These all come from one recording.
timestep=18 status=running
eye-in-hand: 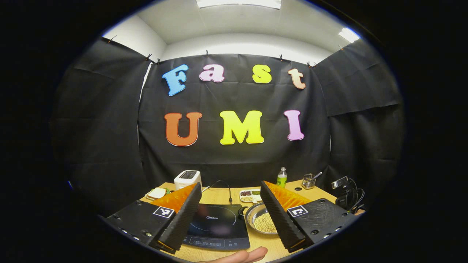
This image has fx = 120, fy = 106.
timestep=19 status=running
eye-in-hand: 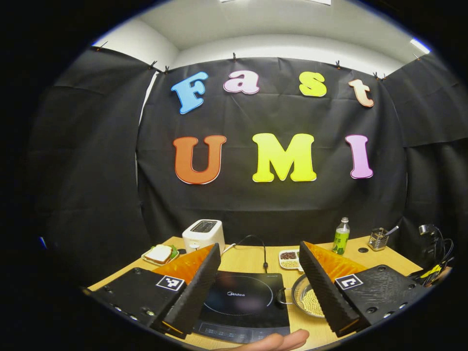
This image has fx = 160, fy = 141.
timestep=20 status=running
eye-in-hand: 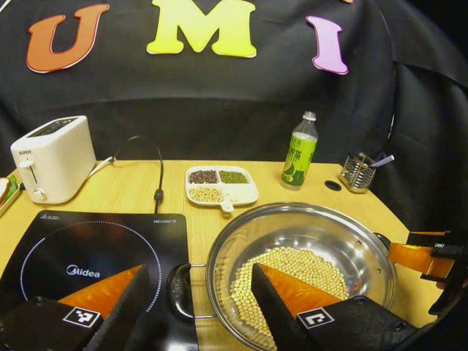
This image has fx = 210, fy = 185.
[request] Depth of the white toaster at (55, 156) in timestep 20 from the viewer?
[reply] 26.9 centimeters.
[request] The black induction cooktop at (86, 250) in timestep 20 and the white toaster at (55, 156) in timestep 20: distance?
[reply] 22.4 centimeters.
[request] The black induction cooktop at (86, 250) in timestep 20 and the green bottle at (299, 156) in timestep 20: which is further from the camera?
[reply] The green bottle.
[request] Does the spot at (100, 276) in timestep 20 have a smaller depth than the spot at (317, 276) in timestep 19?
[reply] No.
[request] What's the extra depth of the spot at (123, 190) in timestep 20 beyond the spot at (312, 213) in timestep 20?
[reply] 10.1 centimeters.
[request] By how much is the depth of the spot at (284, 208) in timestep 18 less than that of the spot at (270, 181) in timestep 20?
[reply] 43.9 centimeters.
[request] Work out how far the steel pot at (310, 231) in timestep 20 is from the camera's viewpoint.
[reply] 29.4 centimeters.
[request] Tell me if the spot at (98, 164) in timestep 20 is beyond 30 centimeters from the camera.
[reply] Yes.
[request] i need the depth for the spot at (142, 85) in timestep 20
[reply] 51.2 centimeters.
